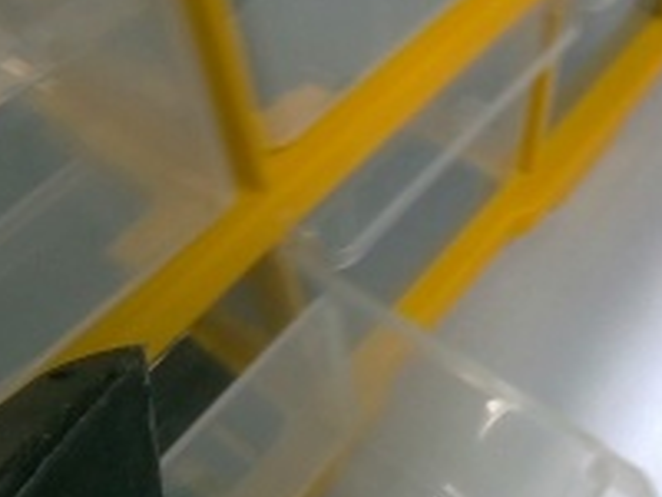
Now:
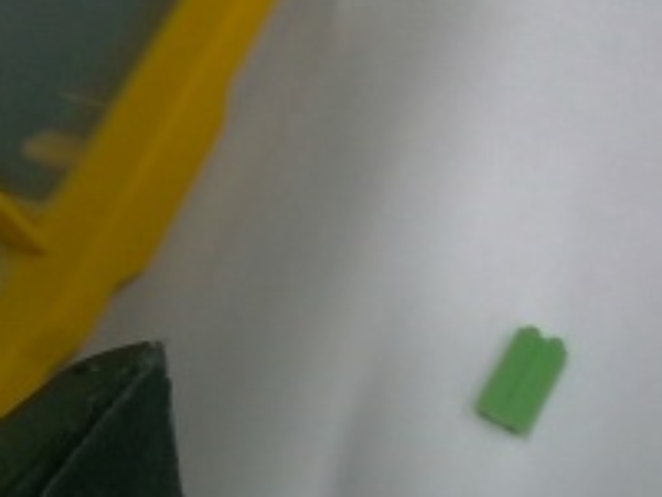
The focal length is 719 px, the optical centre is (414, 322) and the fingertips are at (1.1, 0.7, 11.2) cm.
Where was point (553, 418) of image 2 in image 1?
out of view
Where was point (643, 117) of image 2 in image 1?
out of view
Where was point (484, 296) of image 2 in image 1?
out of view
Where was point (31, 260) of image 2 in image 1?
[521, 176]
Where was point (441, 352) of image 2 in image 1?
out of view
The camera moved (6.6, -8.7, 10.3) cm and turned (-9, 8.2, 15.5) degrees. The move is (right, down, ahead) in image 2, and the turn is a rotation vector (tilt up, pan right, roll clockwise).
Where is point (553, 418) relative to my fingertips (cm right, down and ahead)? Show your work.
Match in image 1: out of view, so can't triangulate
Estimated depth ≈ 16.9 cm
Right of the camera = (x − centre x) × depth ÷ focal length = (553 − 414) × 16.9 ÷ 719 = 3.3 cm
Down from the camera = (y − centre y) × depth ÷ focal length = (418 − 322) × 16.9 ÷ 719 = 2.3 cm
From the fingertips = (right, down, depth) − fingertips = (3.3, 2.3, 16.9) − (1.1, 0.7, 11.2) = (2.2, 1.6, 5.7) cm
Between the fingers? no
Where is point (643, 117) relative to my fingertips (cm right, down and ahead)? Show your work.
Match in image 1: out of view, so can't triangulate
Estimated depth ≈ 20.4 cm
Right of the camera = (x − centre x) × depth ÷ focal length = (643 − 414) × 20.4 ÷ 719 = 6.5 cm
Down from the camera = (y − centre y) × depth ÷ focal length = (117 − 322) × 20.4 ÷ 719 = -5.8 cm
From the fingertips = (right, down, depth) − fingertips = (6.5, -5.8, 20.4) − (1.1, 0.7, 11.2) = (5.4, -6.5, 9.2) cm
Between the fingers? no
